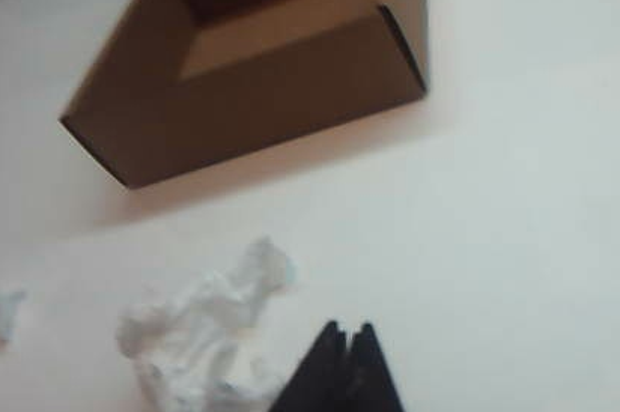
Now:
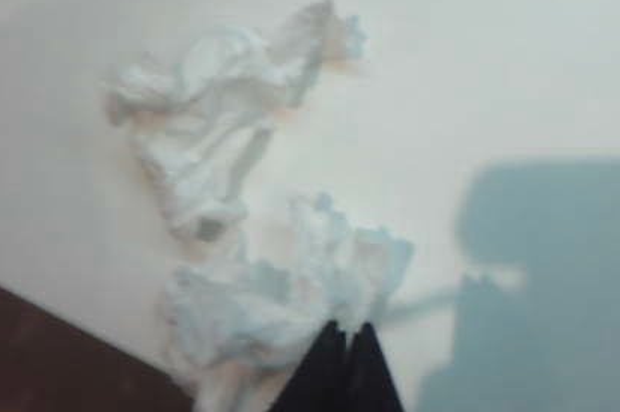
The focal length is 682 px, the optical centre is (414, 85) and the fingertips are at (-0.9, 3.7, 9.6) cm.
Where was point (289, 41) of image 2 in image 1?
[243, 268]
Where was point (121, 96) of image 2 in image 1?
[131, 320]
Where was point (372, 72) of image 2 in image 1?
[304, 286]
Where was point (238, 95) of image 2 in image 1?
[211, 315]
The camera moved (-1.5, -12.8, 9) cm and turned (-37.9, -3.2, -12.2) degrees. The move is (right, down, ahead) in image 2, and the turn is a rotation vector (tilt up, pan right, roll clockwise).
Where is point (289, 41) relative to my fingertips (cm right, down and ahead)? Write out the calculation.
Match in image 1: (243, 268)
Lens distortion: small
With the camera's turn undone = (243, 268) rotated by (37.9, 3.2, 12.2) degrees = (289, -239)
Parallax in y = -239 - 41 = -280 px
Pixels from centre = -239 - 85 = -324 px
Depth = (focal length * move down - pixels from centre * move ahead) / parallax = (682 * (-12.8) - (-324) * 9) / (-280) = (-8729.6 - (-2916)) / (-280) = -5813.6 / (-280) = 20.8 cm
Right of the camera = (x - centre x) * depth / focal length = (289 - 414) * 20.8 / 682 = -3.8 cm
Down from the camera = (y - centre y) * depth / focal length = (41 - 85) * 20.8 / 682 = -1.3 cm
Offset = (right, down, depth) - fingertips = (-3.8, -1.3, 20.8) - (-0.9, 3.7, 9.6) = (-2.9, -5.0, 11.2) cm
Between the fingers? no
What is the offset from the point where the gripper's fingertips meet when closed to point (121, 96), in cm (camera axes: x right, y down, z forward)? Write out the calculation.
Match in image 1: (131, 320)
Lens distortion: small
With the camera's turn undone = (131, 320) rotated by (37.9, 3.2, 12.2) degrees = (175, -208)
Parallax in y = -208 - 96 = -304 px
Pixels from centre = -208 - 85 = -293 px
Depth = (focal length * move down - pixels from centre * move ahead) / parallax = (682 * (-12.8) - (-293) * 9) / (-304) = (-8729.6 - (-2637)) / (-304) = -6092.6 / (-304) = 20.0 cm
Right of the camera = (x - centre x) * depth / focal length = (121 - 414) * 20.0 / 682 = -8.6 cm
Down from the camera = (y - centre y) * depth / focal length = (96 - 85) * 20.0 / 682 = 0.3 cm
Offset = (right, down, depth) - fingertips = (-8.6, 0.3, 20.0) - (-0.9, 3.7, 9.6) = (-7.7, -3.4, 10.4) cm
Between the fingers? no
